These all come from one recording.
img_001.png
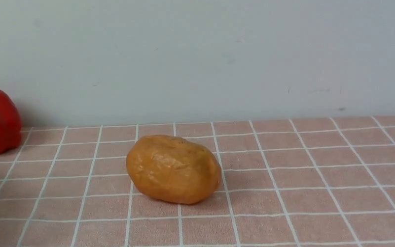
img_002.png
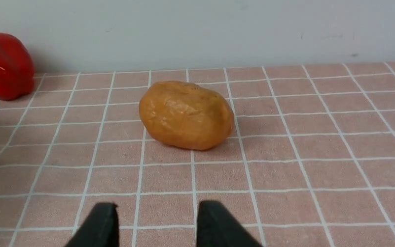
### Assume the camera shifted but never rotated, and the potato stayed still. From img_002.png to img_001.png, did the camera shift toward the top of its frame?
yes

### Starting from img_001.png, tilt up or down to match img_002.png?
down

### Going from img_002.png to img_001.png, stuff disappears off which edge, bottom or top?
bottom

